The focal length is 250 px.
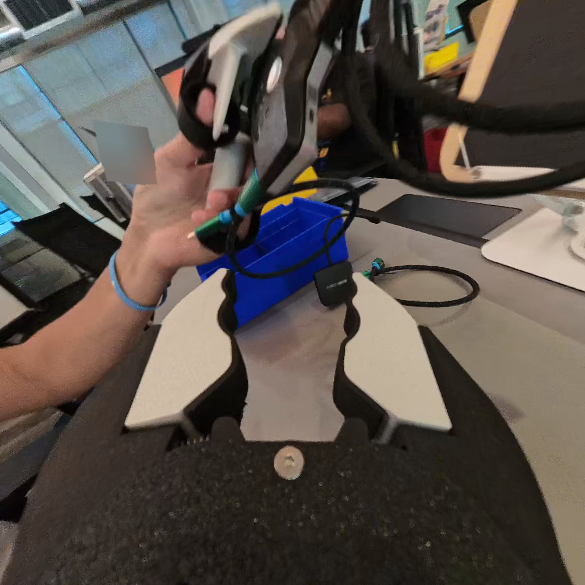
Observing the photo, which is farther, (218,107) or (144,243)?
(144,243)

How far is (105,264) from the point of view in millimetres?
1093

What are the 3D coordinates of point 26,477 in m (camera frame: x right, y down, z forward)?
(-0.391, 0.272, 0.361)

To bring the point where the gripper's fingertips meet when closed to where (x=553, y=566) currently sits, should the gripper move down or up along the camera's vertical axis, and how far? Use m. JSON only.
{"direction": "down", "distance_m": 0.056}

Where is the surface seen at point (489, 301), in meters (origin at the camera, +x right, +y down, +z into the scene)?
(0.239, 0.011, 0.298)

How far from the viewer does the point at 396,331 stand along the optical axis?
87 millimetres

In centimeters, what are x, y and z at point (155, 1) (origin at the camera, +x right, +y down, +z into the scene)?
(-193.4, -411.1, 347.3)

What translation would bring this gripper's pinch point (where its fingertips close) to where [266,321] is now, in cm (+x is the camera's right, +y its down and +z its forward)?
(-4.5, 6.2, 29.5)

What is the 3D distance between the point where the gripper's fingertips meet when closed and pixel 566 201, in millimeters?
403

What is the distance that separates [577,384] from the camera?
0.682 feet

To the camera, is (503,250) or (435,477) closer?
(435,477)

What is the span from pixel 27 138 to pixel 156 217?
5.599 m

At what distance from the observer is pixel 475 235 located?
39.6cm

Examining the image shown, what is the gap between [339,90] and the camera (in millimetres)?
1033

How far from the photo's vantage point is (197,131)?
0.562 ft

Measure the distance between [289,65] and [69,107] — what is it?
557.5 cm

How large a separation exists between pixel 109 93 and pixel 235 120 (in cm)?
538.4

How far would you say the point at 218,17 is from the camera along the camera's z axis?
360.0 cm

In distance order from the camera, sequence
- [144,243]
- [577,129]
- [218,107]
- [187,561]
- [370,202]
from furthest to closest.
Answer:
[370,202], [144,243], [218,107], [577,129], [187,561]

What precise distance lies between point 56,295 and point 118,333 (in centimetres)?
505.9

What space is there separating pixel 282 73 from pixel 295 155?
0.131 ft

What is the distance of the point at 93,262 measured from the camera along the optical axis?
1045mm

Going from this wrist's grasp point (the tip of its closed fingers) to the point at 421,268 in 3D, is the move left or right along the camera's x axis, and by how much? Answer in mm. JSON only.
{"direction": "right", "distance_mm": 199}

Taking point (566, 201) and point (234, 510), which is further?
point (566, 201)

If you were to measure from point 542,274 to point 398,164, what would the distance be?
316 millimetres

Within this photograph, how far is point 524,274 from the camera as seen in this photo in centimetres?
30.7

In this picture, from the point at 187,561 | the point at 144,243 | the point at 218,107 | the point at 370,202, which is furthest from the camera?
the point at 370,202
